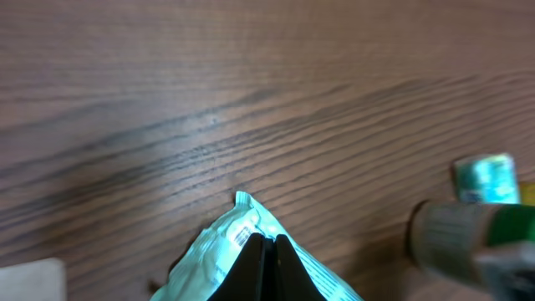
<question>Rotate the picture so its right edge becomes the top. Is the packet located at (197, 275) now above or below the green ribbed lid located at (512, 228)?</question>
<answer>below</answer>
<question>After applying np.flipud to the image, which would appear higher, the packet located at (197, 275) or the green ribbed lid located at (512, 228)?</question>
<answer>the packet</answer>
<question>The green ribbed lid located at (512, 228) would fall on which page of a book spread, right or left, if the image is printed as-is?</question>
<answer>right</answer>
